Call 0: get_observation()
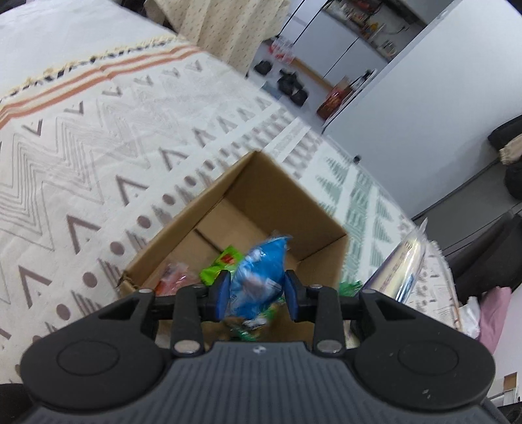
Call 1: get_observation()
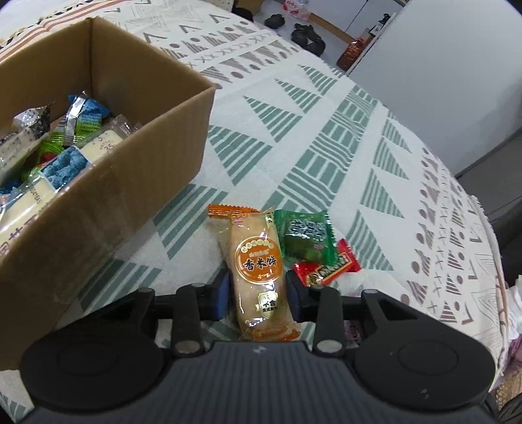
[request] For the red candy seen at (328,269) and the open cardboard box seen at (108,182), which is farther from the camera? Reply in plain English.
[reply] The red candy is further.
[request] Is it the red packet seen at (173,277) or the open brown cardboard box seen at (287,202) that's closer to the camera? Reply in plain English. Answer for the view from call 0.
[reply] Should be the red packet.
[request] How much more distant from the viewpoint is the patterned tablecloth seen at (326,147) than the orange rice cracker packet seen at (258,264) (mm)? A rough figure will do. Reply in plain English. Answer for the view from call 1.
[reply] About 132mm further away.
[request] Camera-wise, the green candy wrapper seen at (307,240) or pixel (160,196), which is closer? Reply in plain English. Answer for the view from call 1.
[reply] pixel (160,196)
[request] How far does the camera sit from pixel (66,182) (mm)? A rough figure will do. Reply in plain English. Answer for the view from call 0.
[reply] That's 216mm.
